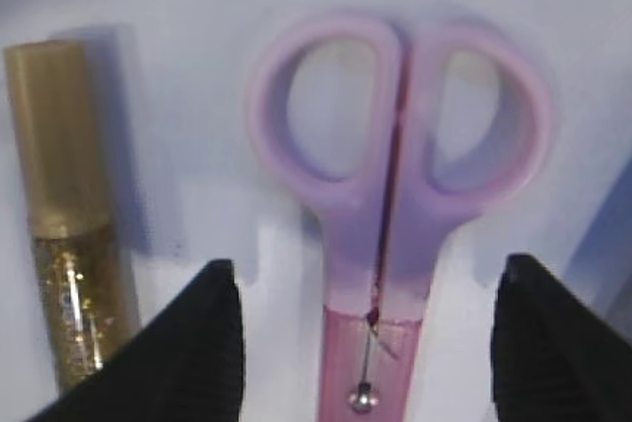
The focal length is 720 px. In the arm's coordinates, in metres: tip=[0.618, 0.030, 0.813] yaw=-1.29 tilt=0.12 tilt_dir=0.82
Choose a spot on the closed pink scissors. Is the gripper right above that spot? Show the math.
Closed pink scissors: at (395, 186)
Going straight down, the gripper lands at: (365, 241)
Gap right in the picture ≈ 0.005 m
Gap up in the picture ≈ 0.010 m
Picture right, in the arm's axes = (cos(yaw), sin(yaw)) = (cos(-1.29), sin(-1.29)) = (0.277, -0.961)
Picture up, in the arm's axes = (-sin(yaw), cos(yaw)) = (0.961, 0.277)
Move = gap right · picture right + gap up · picture up = 0.005 · (0.277, -0.961) + 0.010 · (0.961, 0.277) = (0.011, -0.002) m
New position = tip + move = (0.618, 0.030) + (0.011, -0.002) = (0.629, 0.028) m
Distance to move = √(0.011² + (-0.002)²) = 0.011 m
Lined up (within 0.02 m)? 0.011 < 0.02, so yes
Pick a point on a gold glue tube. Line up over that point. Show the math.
Gold glue tube: at (69, 222)
Going straight down, the gripper lands at: (365, 241)
Gap right in the picture ≈ -0.051 m
Gap up in the picture ≈ 0.006 m
Picture right, in the arm's axes = (cos(yaw), sin(yaw)) = (cos(-1.29), sin(-1.29)) = (0.277, -0.961)
Picture up, in the arm's axes = (-sin(yaw), cos(yaw)) = (0.961, 0.277)
Move = gap right · picture right + gap up · picture up = -0.051 · (0.277, -0.961) + 0.006 · (0.961, 0.277) = (-0.008, 0.051) m
New position = tip + move = (0.618, 0.030) + (-0.008, 0.051) = (0.610, 0.081) m
Distance to move = √((-0.008)² + 0.051²) = 0.052 m
Already lined up (within 0.02 m)? 0.052 ≥ 0.02, so no
